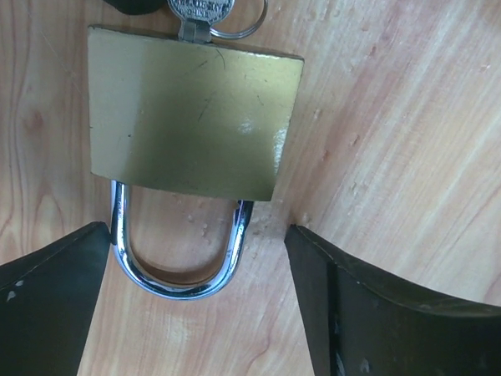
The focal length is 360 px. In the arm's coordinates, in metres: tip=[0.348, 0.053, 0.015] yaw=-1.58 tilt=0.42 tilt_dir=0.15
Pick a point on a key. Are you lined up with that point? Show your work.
Key: pixel (200, 8)
Spot straight below the gripper: (200, 226)
Gap right in the picture: about 0.004 m
Gap up in the picture: about 0.083 m
Picture right, in the arm's axes = (cos(yaw), sin(yaw)) = (cos(-1.58), sin(-1.58)) = (-0.009, -1.000)
Picture up, in the arm's axes = (-sin(yaw), cos(yaw)) = (1.000, -0.009)
Move = gap right * picture right + gap up * picture up = 0.004 * (-0.009, -1.000) + 0.083 * (1.000, -0.009) = (0.083, -0.005) m
Goal = tip + move = (0.348, 0.053) + (0.083, -0.005) = (0.431, 0.048) m
Length of the move = sqrt(0.083^2 + (-0.005)^2) = 0.083 m
Lined up (within 0.02 m)? 0.083 >= 0.02, so no
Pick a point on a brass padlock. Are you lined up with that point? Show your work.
Brass padlock: pixel (191, 100)
Spot straight below the gripper: (200, 226)
Gap right in the picture: about 0.000 m
Gap up in the picture: about 0.057 m
Picture right, in the arm's axes = (cos(yaw), sin(yaw)) = (cos(-1.58), sin(-1.58)) = (-0.009, -1.000)
Picture up, in the arm's axes = (-sin(yaw), cos(yaw)) = (1.000, -0.009)
Move = gap right * picture right + gap up * picture up = 0.000 * (-0.009, -1.000) + 0.057 * (1.000, -0.009) = (0.057, -0.001) m
Goal = tip + move = (0.348, 0.053) + (0.057, -0.001) = (0.405, 0.052) m
Length of the move = sqrt(0.057^2 + (-0.001)^2) = 0.057 m
Lined up (within 0.02 m)? 0.057 >= 0.02, so no
